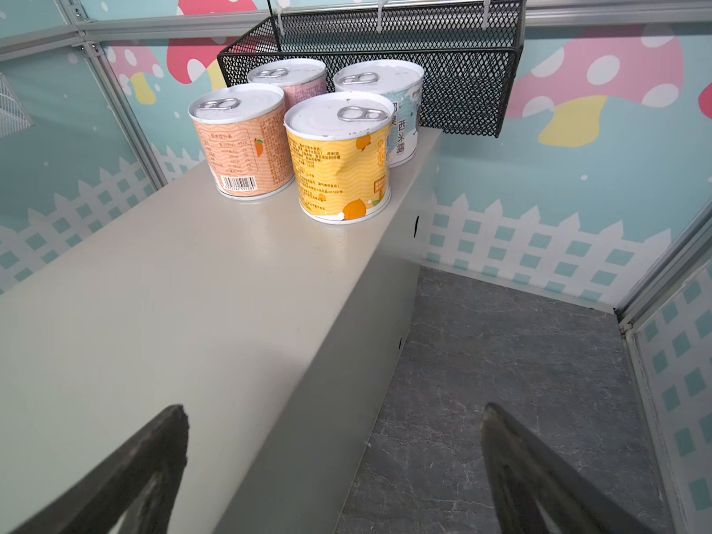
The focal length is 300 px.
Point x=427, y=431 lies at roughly 46 centimeters from the camera.
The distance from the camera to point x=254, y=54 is 36 centimeters.
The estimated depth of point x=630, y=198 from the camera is 49 centimeters.
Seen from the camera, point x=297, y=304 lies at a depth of 17 centimeters.
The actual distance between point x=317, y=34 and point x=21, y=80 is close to 64 centimeters.
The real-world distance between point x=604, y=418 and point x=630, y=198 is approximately 31 centimeters.
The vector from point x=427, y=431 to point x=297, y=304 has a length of 38 centimeters.
